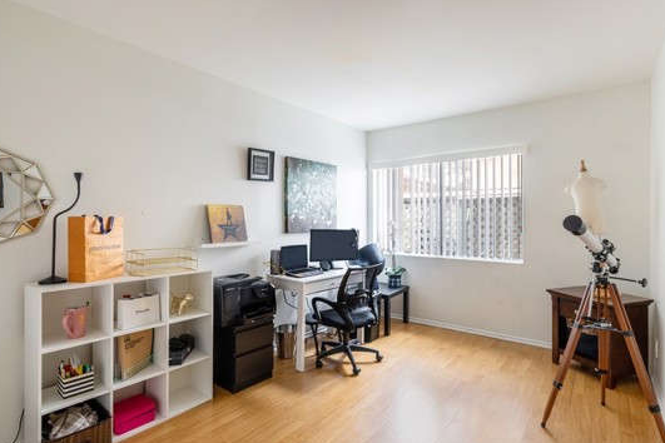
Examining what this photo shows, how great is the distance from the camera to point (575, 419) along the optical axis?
2199 mm

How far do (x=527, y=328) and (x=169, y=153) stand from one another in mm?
3821

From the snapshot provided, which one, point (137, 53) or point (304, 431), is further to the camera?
point (137, 53)

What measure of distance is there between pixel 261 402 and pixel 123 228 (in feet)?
5.19

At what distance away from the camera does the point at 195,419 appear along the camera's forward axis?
2384 millimetres

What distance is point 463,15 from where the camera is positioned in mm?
2057

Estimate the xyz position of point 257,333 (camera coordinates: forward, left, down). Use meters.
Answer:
(2.87, 0.61, 0.92)

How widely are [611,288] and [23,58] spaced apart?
3.80 metres

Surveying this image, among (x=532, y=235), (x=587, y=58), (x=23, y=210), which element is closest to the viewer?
(x=23, y=210)

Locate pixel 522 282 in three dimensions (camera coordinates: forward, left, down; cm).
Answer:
(359, -205, 65)

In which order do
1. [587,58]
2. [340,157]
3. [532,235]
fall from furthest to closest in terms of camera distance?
[340,157] > [532,235] > [587,58]

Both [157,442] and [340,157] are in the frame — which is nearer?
[157,442]

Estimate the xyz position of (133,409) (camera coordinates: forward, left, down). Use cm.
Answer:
(231, 128, 122)

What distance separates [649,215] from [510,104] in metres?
1.65

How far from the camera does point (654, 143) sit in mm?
2688

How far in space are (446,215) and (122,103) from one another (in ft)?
11.2

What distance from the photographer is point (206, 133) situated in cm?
303

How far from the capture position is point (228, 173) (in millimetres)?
3201

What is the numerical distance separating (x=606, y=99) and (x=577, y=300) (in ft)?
6.21

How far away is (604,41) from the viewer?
232 cm

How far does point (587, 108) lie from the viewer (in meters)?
3.19

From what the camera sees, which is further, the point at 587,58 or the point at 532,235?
the point at 532,235

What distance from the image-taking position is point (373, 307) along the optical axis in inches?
131
